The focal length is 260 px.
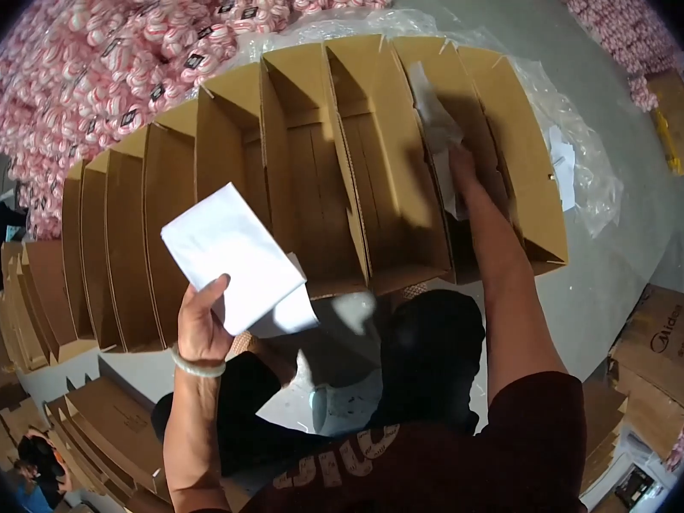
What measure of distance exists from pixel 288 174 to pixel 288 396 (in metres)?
0.676

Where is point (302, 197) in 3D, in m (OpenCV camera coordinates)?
(-0.111, -0.163, 0.713)

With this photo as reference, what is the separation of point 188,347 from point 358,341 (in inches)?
20.89

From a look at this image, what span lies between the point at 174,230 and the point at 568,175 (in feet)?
3.585

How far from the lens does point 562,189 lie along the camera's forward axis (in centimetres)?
62.5

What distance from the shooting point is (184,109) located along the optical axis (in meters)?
0.514

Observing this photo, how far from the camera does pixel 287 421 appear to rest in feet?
2.402

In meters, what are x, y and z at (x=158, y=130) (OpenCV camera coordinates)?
(-0.467, -0.326, 0.489)

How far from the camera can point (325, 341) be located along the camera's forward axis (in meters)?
0.730

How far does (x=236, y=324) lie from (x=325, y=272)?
0.430 m

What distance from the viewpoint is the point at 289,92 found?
25.11 inches

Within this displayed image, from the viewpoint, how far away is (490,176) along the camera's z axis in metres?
0.434

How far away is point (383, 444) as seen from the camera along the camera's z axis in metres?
0.216

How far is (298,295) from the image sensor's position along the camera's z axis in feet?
1.382

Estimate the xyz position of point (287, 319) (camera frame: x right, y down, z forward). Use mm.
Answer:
(-94, 108, 432)

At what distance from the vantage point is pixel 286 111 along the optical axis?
66.0cm

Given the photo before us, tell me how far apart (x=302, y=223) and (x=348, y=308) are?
10.49 inches
